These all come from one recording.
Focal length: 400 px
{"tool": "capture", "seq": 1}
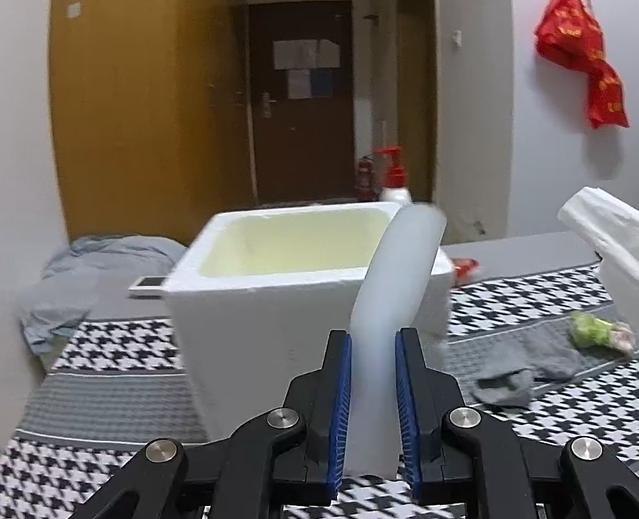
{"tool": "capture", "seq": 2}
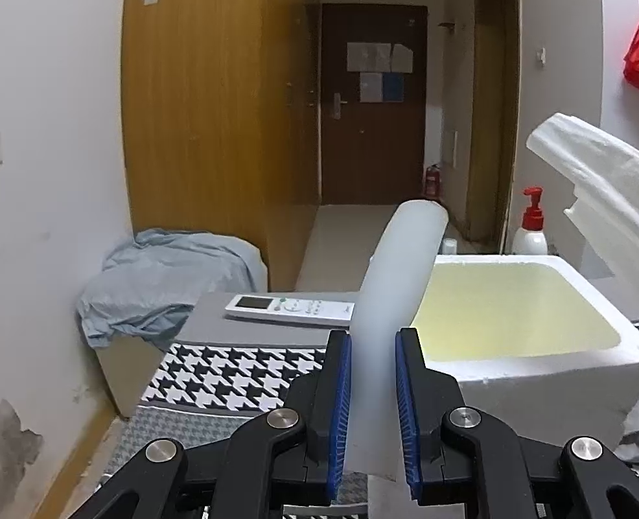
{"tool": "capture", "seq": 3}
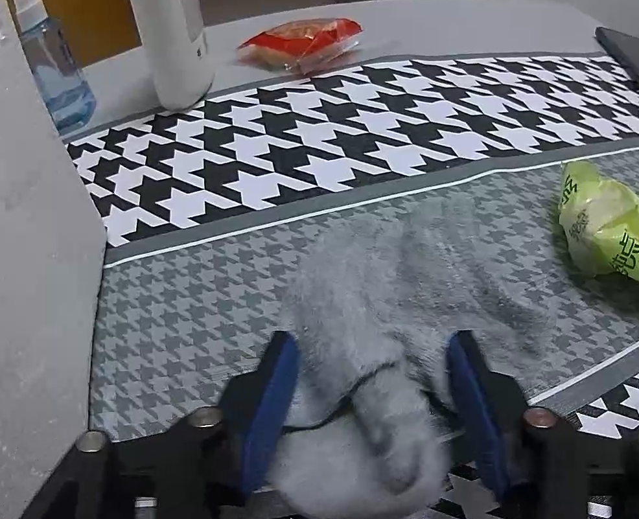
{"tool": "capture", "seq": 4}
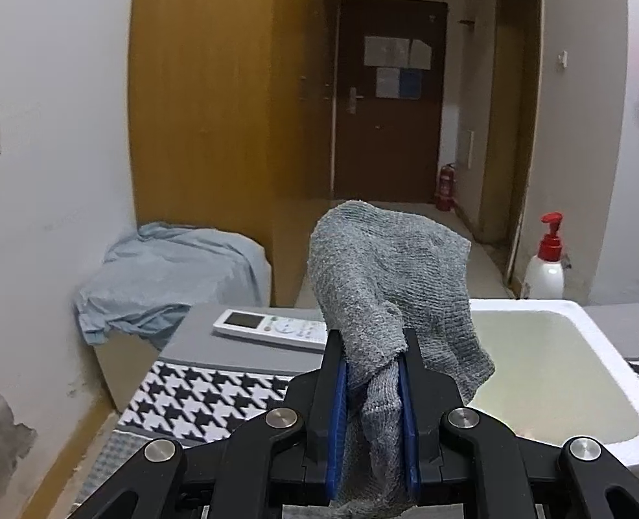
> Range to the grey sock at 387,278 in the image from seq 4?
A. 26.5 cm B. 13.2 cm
B.
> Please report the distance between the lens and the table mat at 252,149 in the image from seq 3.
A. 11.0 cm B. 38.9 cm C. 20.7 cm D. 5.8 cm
C.
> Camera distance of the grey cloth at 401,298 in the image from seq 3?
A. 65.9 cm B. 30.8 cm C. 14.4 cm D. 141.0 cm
C.
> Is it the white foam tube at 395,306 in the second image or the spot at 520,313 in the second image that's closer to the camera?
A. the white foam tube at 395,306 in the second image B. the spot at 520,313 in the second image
A.
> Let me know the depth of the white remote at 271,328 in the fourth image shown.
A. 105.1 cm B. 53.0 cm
B.
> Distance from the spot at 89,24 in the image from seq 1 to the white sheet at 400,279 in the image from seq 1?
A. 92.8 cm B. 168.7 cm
B.
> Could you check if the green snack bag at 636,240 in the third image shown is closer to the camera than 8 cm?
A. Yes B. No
B.
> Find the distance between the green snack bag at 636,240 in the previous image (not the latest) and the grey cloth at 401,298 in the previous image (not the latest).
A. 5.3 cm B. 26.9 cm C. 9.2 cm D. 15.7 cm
C.
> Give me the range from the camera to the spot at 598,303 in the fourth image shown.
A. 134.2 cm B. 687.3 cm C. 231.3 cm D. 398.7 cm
A.
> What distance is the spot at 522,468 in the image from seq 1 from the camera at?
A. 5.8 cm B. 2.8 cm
A.
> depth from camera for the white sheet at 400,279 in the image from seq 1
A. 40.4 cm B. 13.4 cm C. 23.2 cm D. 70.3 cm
B.
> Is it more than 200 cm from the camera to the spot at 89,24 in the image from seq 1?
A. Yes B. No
B.
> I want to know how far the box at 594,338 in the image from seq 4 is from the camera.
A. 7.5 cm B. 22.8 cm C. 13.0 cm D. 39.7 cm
B.
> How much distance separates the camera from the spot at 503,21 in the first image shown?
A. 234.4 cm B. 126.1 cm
B.
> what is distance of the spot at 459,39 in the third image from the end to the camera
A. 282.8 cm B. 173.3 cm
A.
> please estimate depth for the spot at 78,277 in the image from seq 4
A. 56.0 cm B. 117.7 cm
B.
